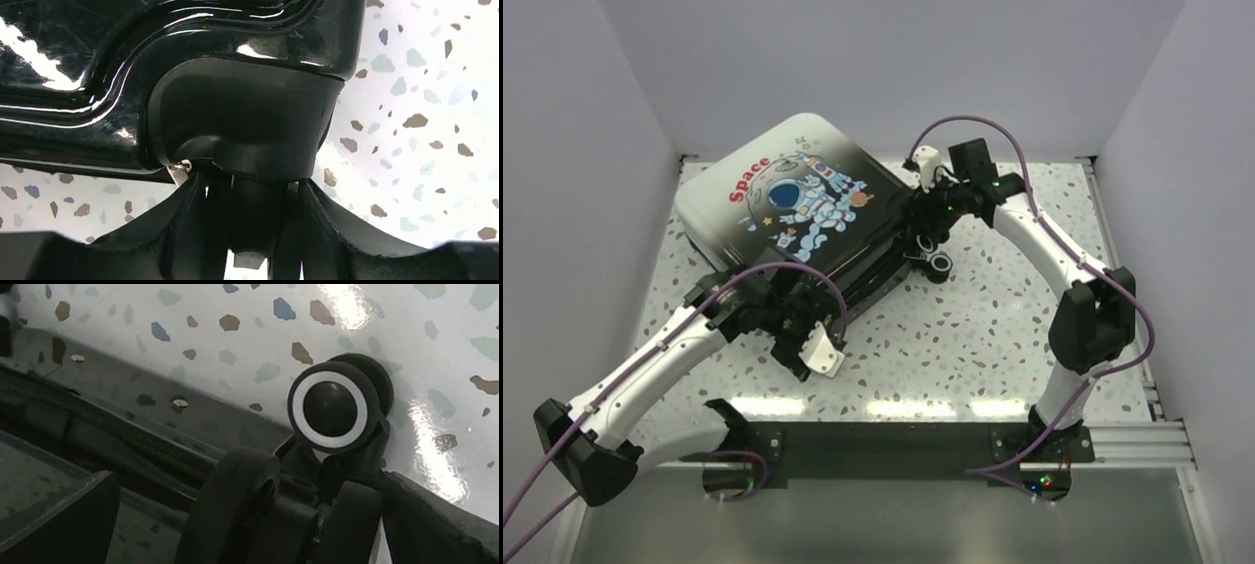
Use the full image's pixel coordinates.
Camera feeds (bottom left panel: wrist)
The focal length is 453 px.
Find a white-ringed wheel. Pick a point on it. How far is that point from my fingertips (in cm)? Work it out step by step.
Where the fingertips would meet: pixel (247, 482), depth ≈ 14.8 cm
White-ringed wheel: pixel (328, 408), depth ≈ 26.2 cm
Ahead = object depth - fingertip depth = 26.2 - 14.8 = 11.4 cm
Right of the fingertips ≈ 4.0 cm
Down from the fingertips ≈ -2.4 cm
Straight-line distance = √(ahead² + right² + down²) = √(11.4² + 4.0² + (-2.4)²) = 12.3 cm
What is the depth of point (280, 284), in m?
0.302
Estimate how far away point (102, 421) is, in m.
0.239
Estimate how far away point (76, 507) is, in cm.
11.5
